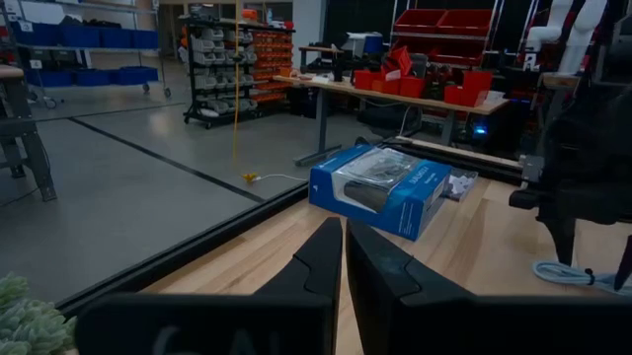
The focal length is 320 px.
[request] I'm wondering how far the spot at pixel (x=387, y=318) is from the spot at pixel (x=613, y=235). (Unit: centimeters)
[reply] 59.6 cm
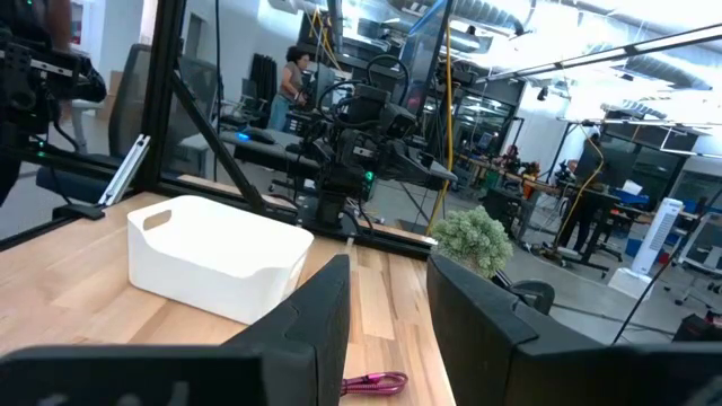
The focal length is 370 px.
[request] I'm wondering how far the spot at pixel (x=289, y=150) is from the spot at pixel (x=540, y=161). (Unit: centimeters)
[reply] 489.1 cm
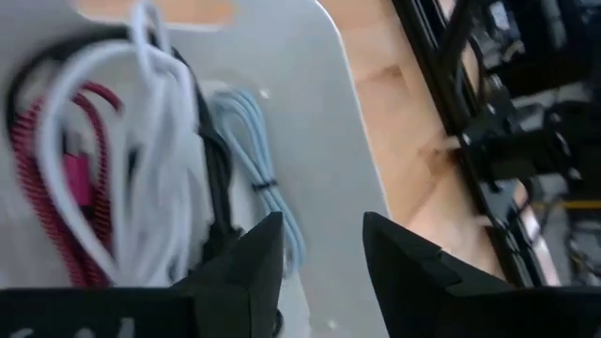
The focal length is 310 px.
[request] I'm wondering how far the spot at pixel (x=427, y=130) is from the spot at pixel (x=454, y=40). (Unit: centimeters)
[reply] 9.7 cm
